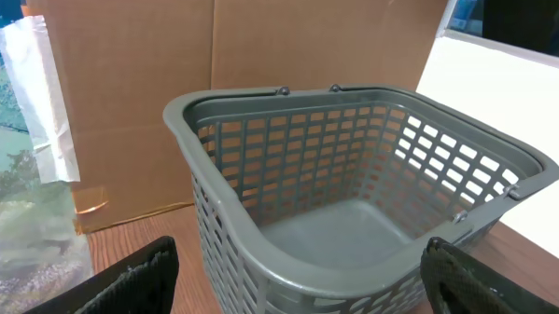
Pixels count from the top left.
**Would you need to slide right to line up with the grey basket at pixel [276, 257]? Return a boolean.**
False

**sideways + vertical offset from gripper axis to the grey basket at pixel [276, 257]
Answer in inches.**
0.5 to the left / 2.5 down

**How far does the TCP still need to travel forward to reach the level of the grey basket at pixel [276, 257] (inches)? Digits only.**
2.3

